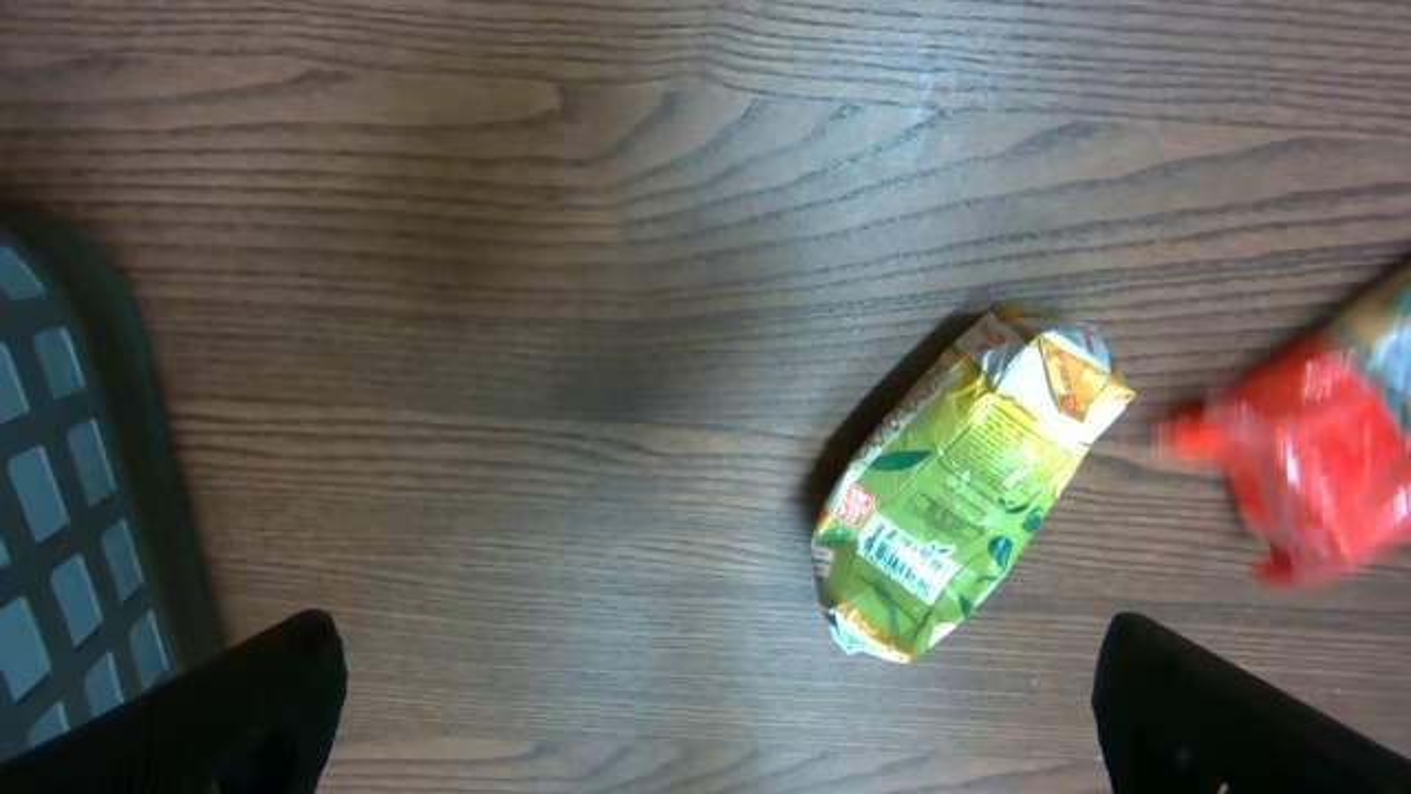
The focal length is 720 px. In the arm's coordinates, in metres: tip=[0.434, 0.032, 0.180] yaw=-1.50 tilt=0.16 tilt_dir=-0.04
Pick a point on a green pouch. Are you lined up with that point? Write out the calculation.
Green pouch: at (968, 486)
Going straight down, the gripper lands at: (698, 341)
Gap right in the picture ≈ 0.092 m
Gap up in the picture ≈ -0.039 m
Picture right, in the arm's axes = (cos(yaw), sin(yaw)) = (cos(-1.50), sin(-1.50)) = (0.071, -0.997)
Picture up, in the arm's axes = (-sin(yaw), cos(yaw)) = (0.997, 0.071)
Move = gap right × picture right + gap up × picture up = 0.092 × (0.071, -0.997) + (-0.039) × (0.997, 0.071) = (-0.032, -0.094) m
Target = tip + move = (0.434, 0.032) + (-0.032, -0.094) = (0.402, -0.062) m
Length of the move = √((-0.032)² + (-0.094)²) = 0.099 m
Lined up (within 0.02 m)? 0.099 ≥ 0.02, so no
